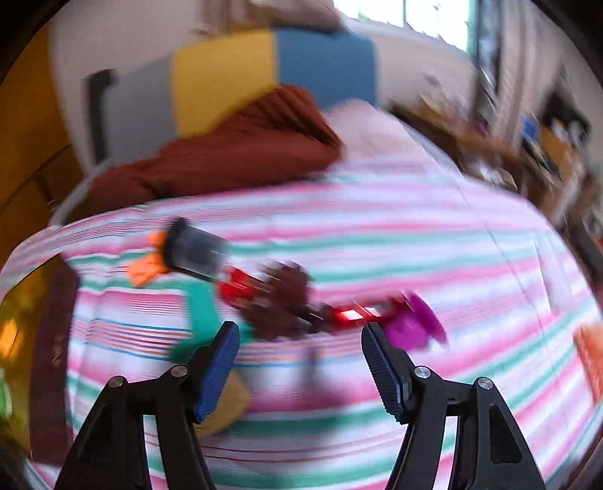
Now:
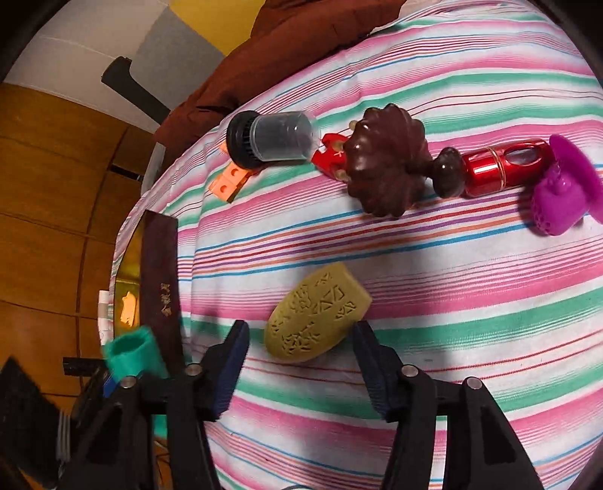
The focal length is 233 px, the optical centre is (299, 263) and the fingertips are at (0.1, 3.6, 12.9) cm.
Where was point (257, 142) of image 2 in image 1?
[183, 251]
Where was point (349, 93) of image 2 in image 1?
[263, 231]
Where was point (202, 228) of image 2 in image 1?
[106, 300]
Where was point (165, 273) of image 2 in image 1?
[58, 325]
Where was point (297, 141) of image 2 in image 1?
[214, 263]
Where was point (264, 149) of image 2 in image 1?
[184, 258]
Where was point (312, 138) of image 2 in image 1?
[224, 264]
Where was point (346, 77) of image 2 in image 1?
[266, 216]
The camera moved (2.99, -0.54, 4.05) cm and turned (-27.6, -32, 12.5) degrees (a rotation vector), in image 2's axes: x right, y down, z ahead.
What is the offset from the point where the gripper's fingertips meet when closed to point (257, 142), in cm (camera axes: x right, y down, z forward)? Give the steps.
Match in image 1: (183, 251)
Lens distortion: too large to triangulate
Depth ~ 16.5 cm
Right of the camera ~ -3.3 cm
Down from the camera ~ -9.6 cm
From the fingertips = (right, down, depth) - fingertips = (-3.3, -9.6, 16.5) - (0.1, 3.6, 12.9) = (-3.4, -13.2, 3.6) cm
Between the fingers? no
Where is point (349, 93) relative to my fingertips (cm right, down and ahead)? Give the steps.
Match in image 1: (263, 231)
Lens distortion: too large to triangulate
Depth ~ 16.8 cm
Right of the camera ~ 4.5 cm
Down from the camera ~ -15.6 cm
From the fingertips = (right, down, depth) - fingertips = (4.5, -15.6, 16.8) - (0.1, 3.6, 12.9) = (4.4, -19.2, 3.9) cm
Between the fingers? no
